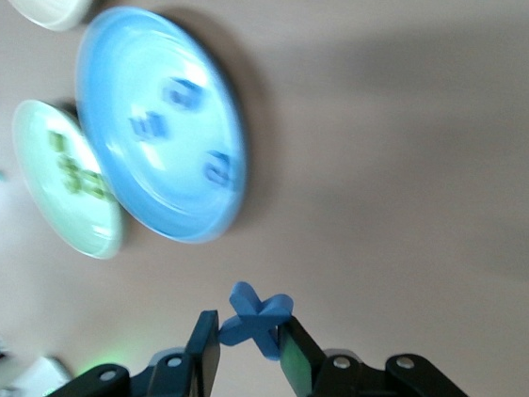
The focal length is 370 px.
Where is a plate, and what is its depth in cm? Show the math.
Location: (159, 115)
Edges: (111, 8), (216, 237)
Apparent span = √((216 − 111)² + (237 − 8)²) = 252 px
Physical span ≈ 20.4 cm
Distance = focal length × physical span / apparent span = 370 × 20.4 / 252 = 30.0 cm
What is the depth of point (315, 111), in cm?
24.3
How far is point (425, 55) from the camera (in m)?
0.195
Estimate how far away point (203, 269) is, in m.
0.380
